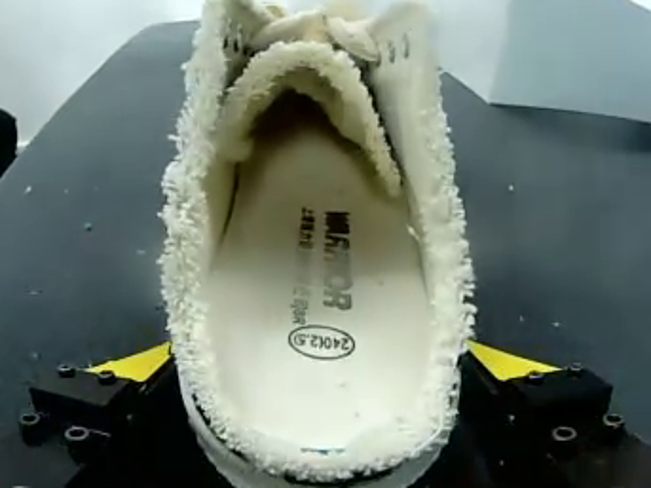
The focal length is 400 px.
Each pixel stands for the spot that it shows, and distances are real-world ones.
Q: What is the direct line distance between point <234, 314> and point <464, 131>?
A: The Euclidean distance from point <234, 314> to point <464, 131> measures 231 mm.
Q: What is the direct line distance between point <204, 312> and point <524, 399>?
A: The Euclidean distance from point <204, 312> to point <524, 399> measures 70 mm.
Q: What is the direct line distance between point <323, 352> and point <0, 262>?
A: The Euclidean distance from point <323, 352> to point <0, 262> measures 157 mm.
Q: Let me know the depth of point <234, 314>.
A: Relative to the camera, point <234, 314> sits at a depth of 106 mm.
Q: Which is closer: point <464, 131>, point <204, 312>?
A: Between point <464, 131> and point <204, 312>, the one that comes first in depth is point <204, 312>.
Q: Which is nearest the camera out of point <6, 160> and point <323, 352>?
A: The nearer to the camera, of point <6, 160> and point <323, 352>, is point <323, 352>.
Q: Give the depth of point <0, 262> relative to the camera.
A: The camera depth at point <0, 262> is 142 mm.
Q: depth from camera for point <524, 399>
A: The camera is separated from point <524, 399> by 69 mm.
